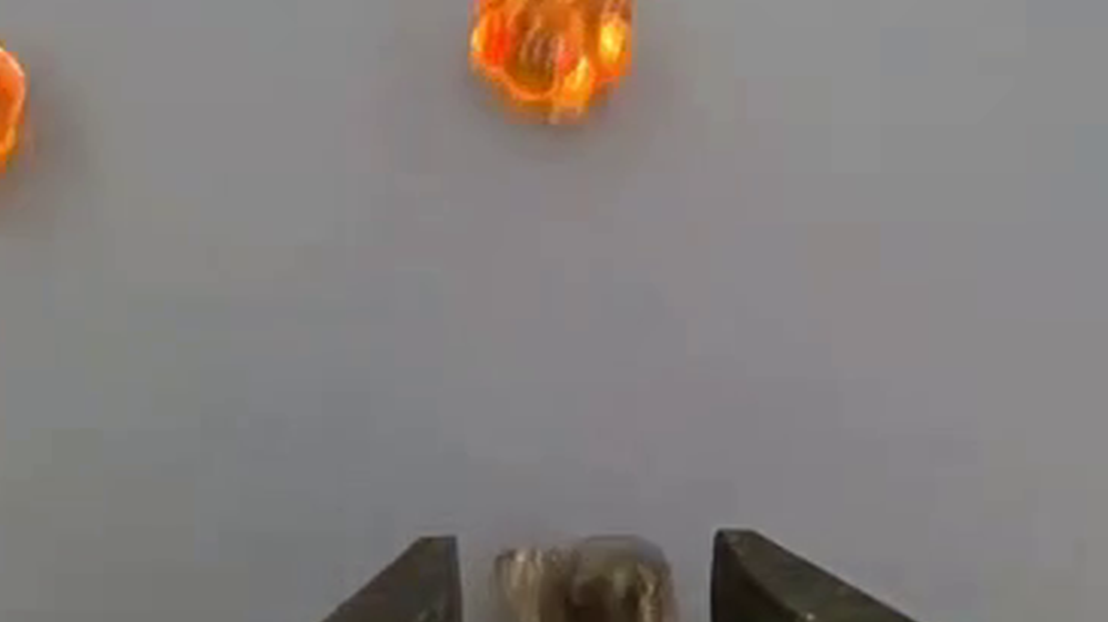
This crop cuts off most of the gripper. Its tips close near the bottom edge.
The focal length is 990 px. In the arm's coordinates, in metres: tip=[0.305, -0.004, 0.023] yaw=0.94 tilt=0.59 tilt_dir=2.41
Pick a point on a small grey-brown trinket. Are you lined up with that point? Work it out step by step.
Small grey-brown trinket: at (590, 611)
Going straight down, the gripper lands at: (563, 597)
Error right in the picture: about 0.003 m
Error up in the picture: about -0.001 m
Picture right, in the arm's axes = (cos(yaw), sin(yaw)) = (cos(0.94), sin(0.94)) = (0.590, 0.808)
Picture up, in the arm's axes = (-sin(yaw), cos(yaw)) = (-0.808, 0.590)
Move = error right * picture right + error up * picture up = 0.003 * (0.590, 0.808) + (-0.001) * (-0.808, 0.590) = (0.003, 0.002) m
Goal = tip + move = (0.305, -0.004) + (0.003, 0.002) = (0.308, -0.002) m
Length of the move = sqrt(0.003^2 + 0.002^2) = 0.004 m
Lined up (within 0.02 m)? 0.004 < 0.02, so yes
